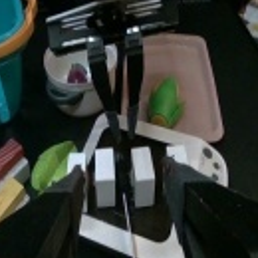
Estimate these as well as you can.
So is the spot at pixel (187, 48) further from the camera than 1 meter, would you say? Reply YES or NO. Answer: NO.
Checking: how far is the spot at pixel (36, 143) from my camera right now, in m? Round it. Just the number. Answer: 0.47
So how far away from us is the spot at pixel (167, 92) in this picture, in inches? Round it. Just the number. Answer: 19
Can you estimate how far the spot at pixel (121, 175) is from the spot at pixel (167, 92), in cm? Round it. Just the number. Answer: 14
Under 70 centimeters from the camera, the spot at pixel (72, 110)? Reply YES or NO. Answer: YES.
